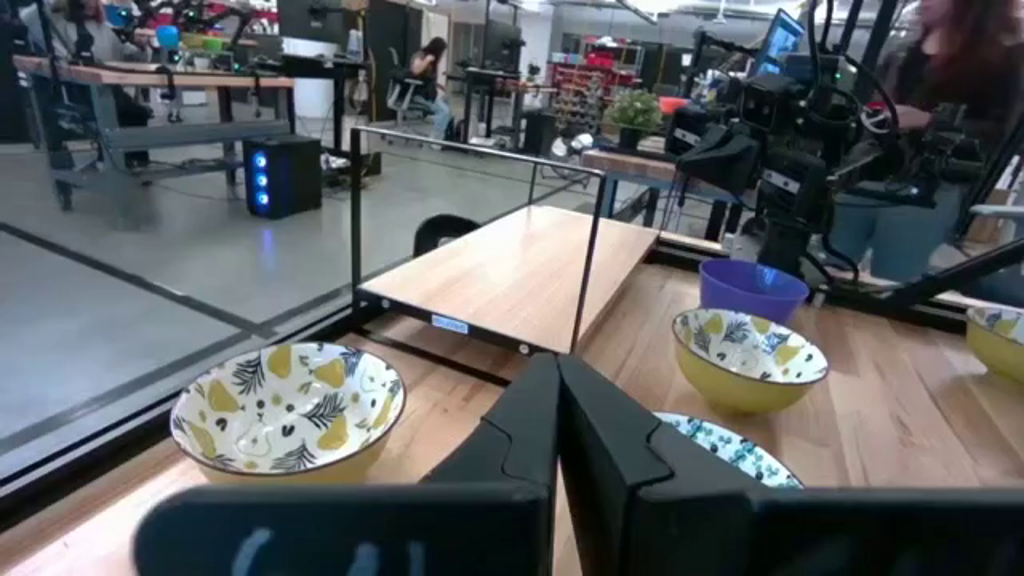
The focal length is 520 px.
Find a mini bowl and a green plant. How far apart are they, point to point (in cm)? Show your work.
Mini bowl: pixel (994, 322), depth: about 56.3 cm
Green plant: pixel (634, 112), depth: about 189.6 cm
Offset in the image plane: about 69.8 cm
Depth offset = 189.6 - 56.3 = 133.3 cm
Straight-line distance = sqrt(offset in the image plane^2 + depth offset^2) = sqrt(69.8^2 + 133.3^2) = 150.5 cm
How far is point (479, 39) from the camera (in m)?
4.07
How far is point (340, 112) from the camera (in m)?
4.08
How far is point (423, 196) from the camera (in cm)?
371.5
